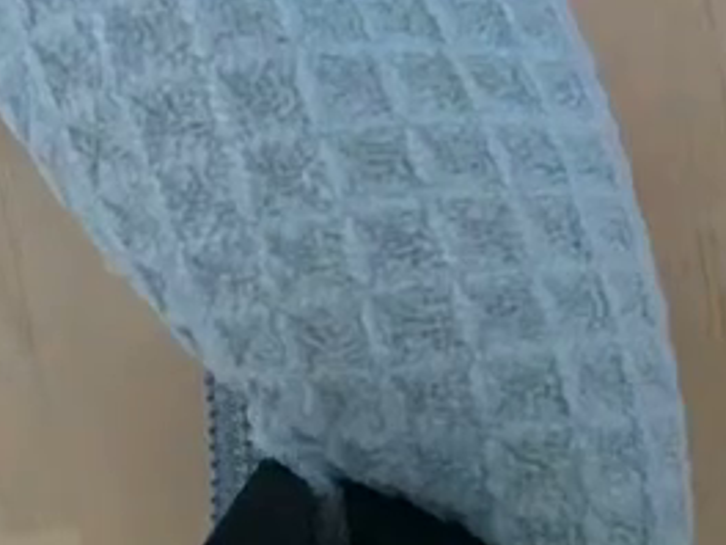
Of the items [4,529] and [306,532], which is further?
[4,529]

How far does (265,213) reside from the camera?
93mm

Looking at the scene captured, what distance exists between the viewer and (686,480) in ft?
0.316

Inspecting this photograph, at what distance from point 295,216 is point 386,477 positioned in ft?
0.095

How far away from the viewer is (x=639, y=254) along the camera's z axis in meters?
0.098

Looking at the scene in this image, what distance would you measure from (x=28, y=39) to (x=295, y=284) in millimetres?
40

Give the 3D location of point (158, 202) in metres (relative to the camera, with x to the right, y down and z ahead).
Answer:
(-0.022, -0.007, 0.094)

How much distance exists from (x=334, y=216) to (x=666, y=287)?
1.37 inches

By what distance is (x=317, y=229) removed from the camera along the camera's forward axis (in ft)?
0.304

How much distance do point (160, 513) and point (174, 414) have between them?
0.013 m

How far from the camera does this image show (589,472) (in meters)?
0.094

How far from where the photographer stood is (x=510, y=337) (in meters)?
0.093

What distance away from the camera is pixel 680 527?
9.6 cm

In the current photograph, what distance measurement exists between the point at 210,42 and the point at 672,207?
5.0 centimetres

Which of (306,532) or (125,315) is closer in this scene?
(306,532)

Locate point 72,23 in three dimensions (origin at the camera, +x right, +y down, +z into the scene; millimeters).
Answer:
(-31, -26, 95)

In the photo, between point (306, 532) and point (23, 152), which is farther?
point (23, 152)

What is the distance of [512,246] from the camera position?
95mm

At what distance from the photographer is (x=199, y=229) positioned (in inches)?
3.70

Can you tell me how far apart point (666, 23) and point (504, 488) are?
0.159ft

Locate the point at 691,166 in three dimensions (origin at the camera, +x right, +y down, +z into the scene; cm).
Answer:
(3.2, -1.0, 9.4)
